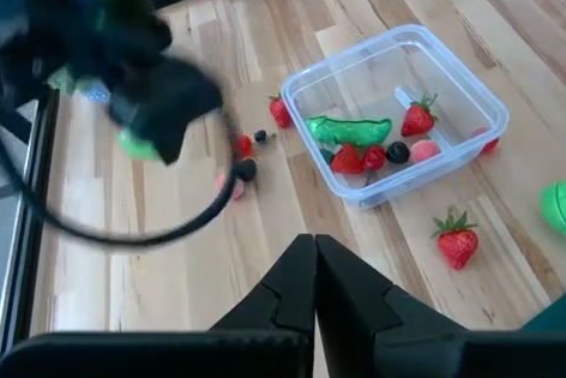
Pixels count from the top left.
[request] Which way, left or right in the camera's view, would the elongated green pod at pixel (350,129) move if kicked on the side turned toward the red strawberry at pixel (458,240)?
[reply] left
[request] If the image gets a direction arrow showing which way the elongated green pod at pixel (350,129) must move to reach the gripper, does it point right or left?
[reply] left
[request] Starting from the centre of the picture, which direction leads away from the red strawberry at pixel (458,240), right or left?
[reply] left
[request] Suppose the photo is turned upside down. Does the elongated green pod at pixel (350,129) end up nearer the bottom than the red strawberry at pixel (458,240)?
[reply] yes
